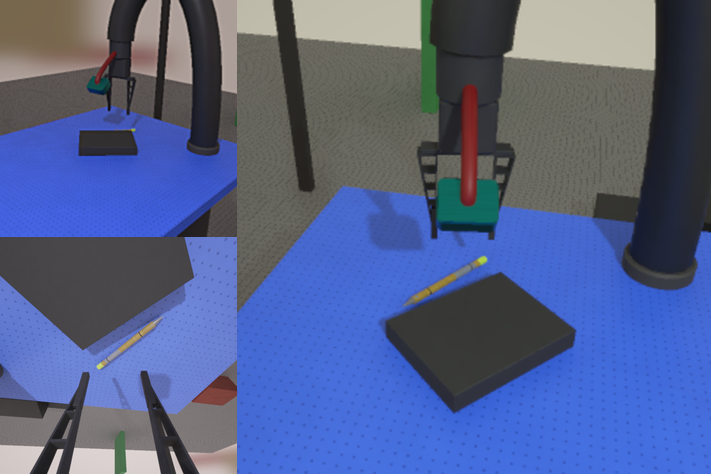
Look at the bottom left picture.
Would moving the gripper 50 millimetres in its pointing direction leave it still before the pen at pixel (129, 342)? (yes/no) yes
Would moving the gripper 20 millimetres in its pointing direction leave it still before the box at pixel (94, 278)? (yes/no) yes
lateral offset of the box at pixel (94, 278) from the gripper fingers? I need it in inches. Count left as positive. 0.8
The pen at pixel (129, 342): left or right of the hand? right
